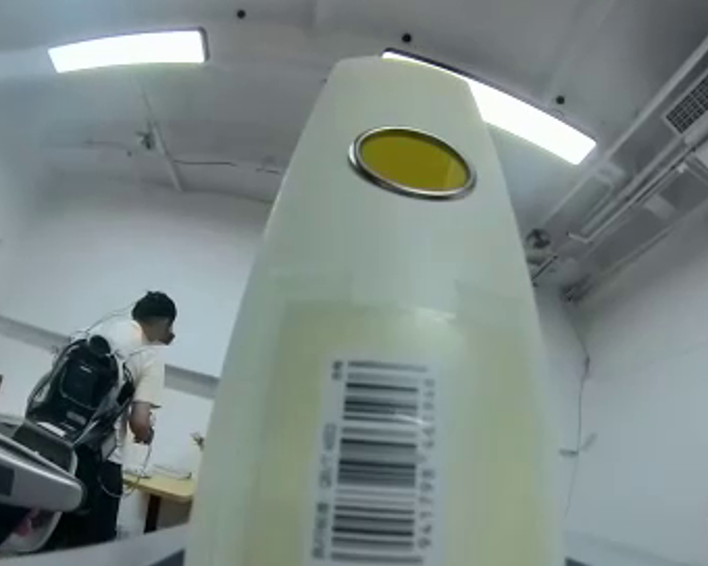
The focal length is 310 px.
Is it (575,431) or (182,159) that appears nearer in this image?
(575,431)

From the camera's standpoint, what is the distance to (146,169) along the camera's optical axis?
8.579ft

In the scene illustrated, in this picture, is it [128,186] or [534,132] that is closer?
[534,132]

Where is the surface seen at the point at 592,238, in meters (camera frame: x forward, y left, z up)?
(2.183, -1.877, 0.443)

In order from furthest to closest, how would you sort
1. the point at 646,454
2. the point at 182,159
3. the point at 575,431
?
the point at 182,159, the point at 575,431, the point at 646,454

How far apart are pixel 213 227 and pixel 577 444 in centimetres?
360.7

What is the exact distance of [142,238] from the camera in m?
2.525

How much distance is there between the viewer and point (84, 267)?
7.706 ft

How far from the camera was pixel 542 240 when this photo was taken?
6.957ft

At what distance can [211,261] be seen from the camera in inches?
97.52

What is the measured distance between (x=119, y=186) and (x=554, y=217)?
392.7 cm

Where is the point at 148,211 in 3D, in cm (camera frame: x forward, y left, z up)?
(266.2, 185.0, 72.2)

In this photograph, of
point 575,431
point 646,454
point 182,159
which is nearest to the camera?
point 646,454

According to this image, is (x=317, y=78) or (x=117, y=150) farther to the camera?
(x=117, y=150)

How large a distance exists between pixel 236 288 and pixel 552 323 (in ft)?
9.099

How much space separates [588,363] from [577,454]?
32.75 inches

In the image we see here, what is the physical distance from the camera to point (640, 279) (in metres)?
2.048

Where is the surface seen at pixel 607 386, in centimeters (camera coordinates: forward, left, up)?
(204.5, -209.6, -74.8)

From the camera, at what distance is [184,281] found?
236.5cm

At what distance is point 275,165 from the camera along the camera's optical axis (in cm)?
252.5

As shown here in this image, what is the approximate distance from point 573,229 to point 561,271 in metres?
0.464

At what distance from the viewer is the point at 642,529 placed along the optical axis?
1.149 m

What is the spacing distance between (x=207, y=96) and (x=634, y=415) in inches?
151.55
